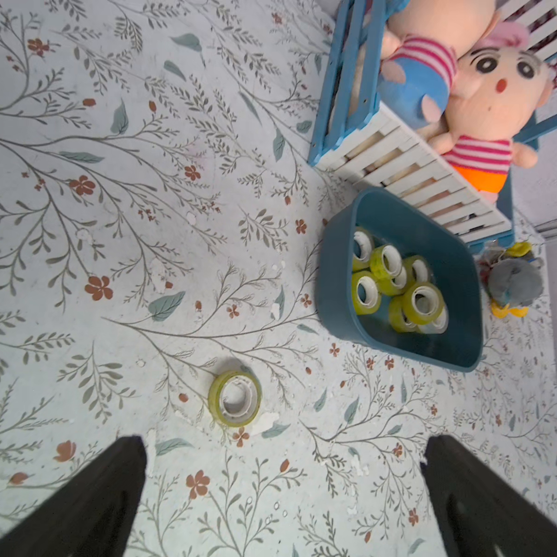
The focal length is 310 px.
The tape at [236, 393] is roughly 0.05 meters across.
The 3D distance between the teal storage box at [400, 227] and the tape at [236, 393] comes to 0.28 meters.
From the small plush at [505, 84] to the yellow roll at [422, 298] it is 0.26 meters.
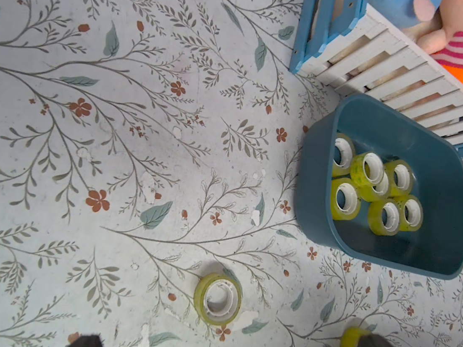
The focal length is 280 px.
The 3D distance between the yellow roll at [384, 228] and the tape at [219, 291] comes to 0.24 meters.
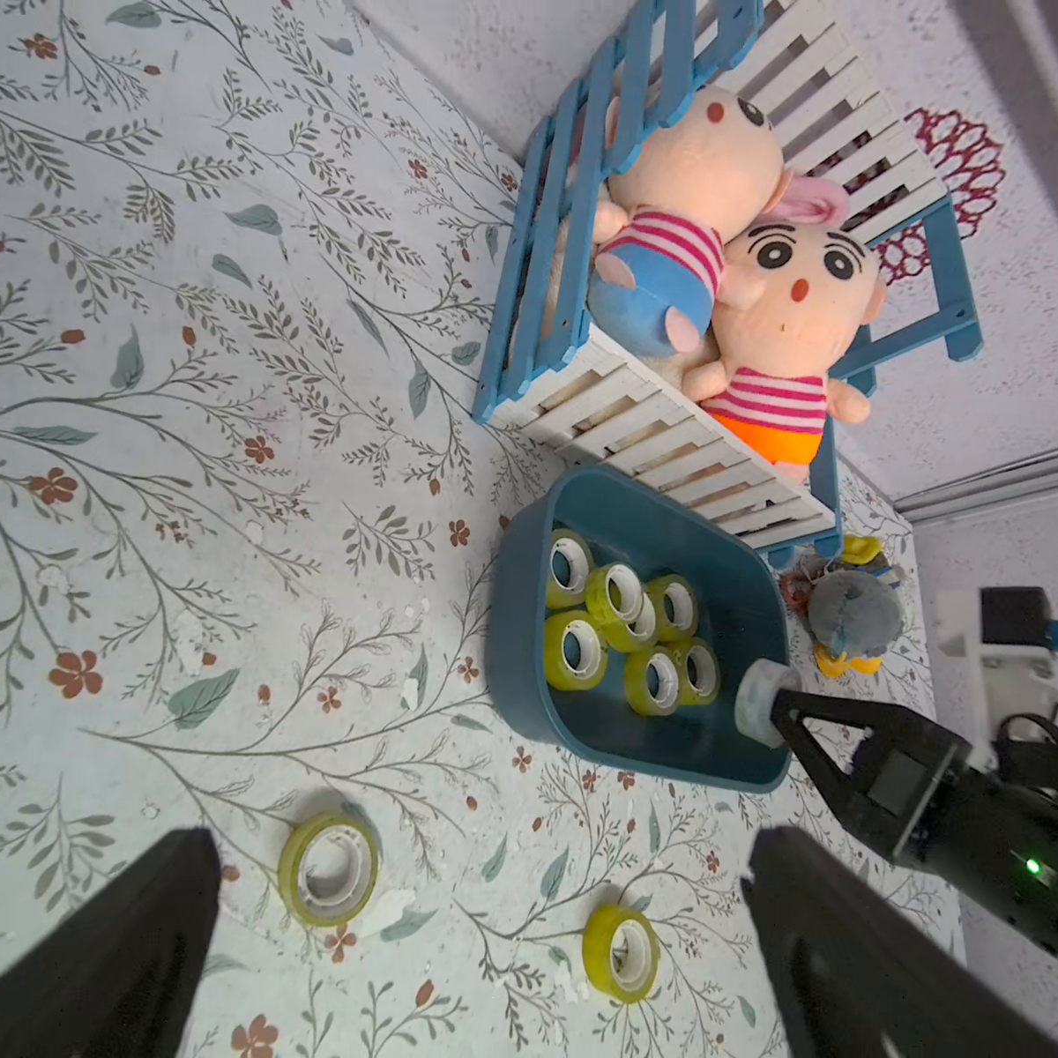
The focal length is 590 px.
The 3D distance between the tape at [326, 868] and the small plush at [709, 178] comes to 0.44 meters.
